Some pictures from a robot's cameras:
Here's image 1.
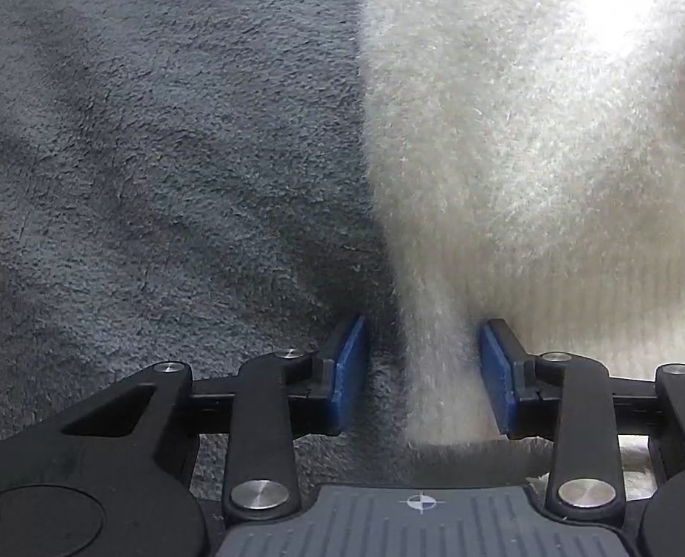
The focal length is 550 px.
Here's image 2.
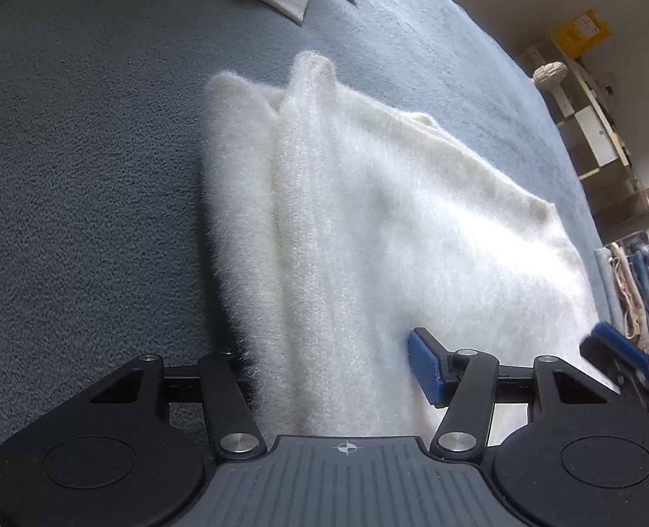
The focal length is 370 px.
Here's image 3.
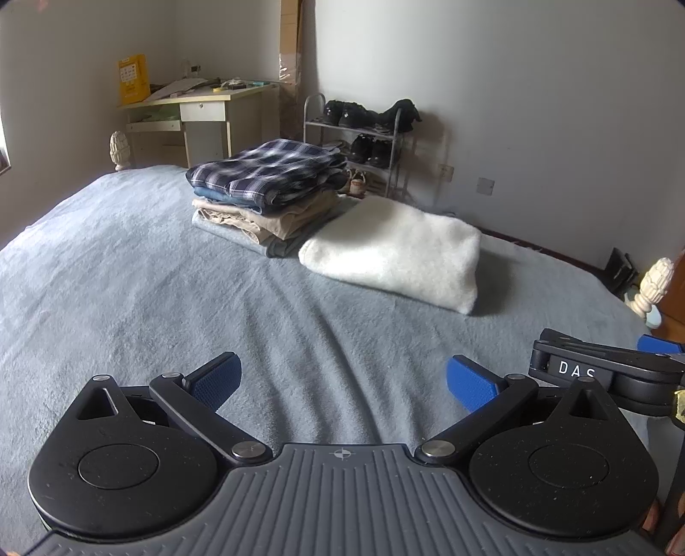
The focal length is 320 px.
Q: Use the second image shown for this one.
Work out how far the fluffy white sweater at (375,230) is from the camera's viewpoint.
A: 0.165 m.
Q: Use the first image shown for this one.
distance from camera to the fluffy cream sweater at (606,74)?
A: 0.141 m.
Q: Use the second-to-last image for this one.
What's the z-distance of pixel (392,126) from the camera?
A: 0.222 m.
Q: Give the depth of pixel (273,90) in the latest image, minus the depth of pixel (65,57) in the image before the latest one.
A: 1.314 m.
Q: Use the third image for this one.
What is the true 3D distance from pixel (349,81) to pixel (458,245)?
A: 1.310 m.
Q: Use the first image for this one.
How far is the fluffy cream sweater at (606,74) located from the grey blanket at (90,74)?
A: 0.164 m.
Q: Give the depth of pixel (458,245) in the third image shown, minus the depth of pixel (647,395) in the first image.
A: 0.474 m.
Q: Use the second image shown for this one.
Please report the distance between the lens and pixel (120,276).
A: 0.124 m.
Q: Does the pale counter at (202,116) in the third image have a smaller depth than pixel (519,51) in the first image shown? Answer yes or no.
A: No.
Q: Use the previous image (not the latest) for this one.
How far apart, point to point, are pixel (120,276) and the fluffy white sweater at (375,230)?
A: 0.110 m.
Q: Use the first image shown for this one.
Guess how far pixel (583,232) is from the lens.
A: 0.132 m.
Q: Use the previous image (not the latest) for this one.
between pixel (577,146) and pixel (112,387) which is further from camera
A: Pixel (577,146).
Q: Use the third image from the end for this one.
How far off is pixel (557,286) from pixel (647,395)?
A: 0.049 m.
